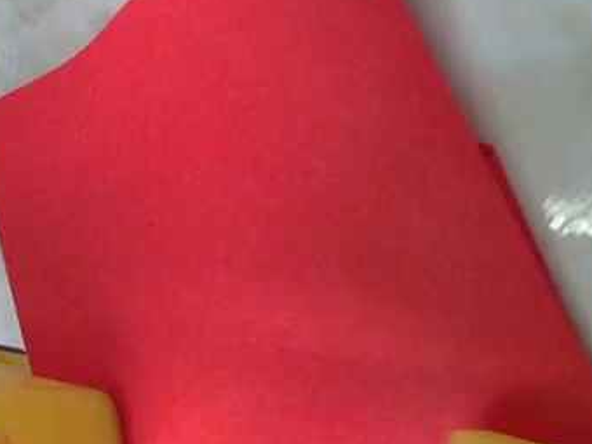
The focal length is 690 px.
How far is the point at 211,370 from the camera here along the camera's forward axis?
11.8 centimetres

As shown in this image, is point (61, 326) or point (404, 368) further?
point (61, 326)

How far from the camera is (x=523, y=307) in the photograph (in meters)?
0.095

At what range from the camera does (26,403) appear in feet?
0.368

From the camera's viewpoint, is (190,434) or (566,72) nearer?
(566,72)

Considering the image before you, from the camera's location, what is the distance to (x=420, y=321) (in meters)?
0.102

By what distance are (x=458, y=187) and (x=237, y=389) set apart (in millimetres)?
49

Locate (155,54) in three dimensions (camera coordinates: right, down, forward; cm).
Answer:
(-2.7, -3.2, 12.8)

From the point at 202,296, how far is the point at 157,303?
0.033ft

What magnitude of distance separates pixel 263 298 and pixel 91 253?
0.039 meters

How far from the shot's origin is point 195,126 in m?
0.122

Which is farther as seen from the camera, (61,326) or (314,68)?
(61,326)

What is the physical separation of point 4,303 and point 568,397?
19.5 cm

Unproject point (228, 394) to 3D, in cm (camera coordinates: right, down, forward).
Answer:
(-1.2, 2.9, 11.6)

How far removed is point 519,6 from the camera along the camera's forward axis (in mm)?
97

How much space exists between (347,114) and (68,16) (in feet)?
0.380

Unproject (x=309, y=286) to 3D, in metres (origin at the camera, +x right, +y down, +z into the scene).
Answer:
(0.002, 0.010, 0.111)

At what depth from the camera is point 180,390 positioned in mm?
121

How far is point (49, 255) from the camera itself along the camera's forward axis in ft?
0.446

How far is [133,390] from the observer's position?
4.92 inches

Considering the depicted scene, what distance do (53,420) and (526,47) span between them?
95 millimetres
